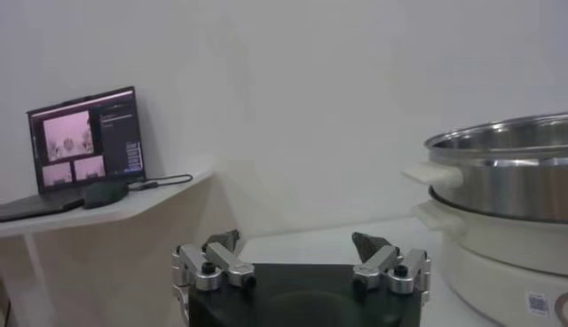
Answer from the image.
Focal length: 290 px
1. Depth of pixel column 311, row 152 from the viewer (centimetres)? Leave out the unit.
74.0
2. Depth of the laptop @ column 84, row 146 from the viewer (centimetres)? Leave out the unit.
82.3
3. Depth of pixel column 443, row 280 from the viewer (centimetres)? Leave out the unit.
45.7
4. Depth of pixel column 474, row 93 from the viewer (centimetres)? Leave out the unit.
65.0
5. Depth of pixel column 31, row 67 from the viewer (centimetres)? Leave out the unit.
86.2
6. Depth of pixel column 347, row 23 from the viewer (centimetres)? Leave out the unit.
68.0
